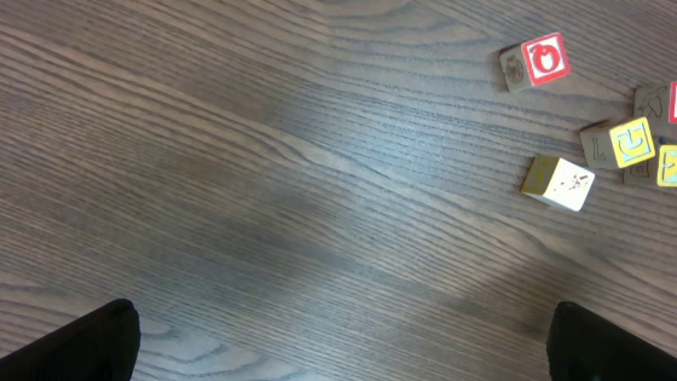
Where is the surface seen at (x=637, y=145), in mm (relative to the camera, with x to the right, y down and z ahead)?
(212, -32, 276)

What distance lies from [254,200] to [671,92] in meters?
0.31

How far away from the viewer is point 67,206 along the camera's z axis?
0.889 ft

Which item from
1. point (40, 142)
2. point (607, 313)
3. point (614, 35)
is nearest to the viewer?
point (40, 142)

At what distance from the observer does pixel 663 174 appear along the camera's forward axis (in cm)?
28.0

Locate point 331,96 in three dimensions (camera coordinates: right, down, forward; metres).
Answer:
(-0.005, -0.068, 0.282)

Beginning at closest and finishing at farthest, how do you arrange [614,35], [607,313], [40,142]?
[40,142] → [614,35] → [607,313]

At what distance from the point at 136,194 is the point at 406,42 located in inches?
8.72

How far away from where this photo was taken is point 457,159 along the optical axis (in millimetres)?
295

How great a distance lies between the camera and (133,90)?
26.8cm

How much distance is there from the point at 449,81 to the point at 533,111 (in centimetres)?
7.1

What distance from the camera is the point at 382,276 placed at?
298 mm

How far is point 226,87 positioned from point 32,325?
0.22m

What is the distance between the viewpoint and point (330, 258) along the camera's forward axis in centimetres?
29.3

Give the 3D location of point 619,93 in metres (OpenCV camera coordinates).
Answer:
(0.220, -0.076, 0.303)

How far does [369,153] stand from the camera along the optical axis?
0.946ft

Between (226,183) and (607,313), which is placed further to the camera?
(607,313)

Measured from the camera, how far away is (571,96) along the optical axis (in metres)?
0.30

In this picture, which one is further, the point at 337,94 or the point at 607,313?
the point at 607,313

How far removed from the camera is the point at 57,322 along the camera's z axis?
278mm

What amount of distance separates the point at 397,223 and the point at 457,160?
0.215 ft

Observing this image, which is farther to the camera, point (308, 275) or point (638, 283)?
point (638, 283)

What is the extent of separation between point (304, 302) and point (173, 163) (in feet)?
0.45
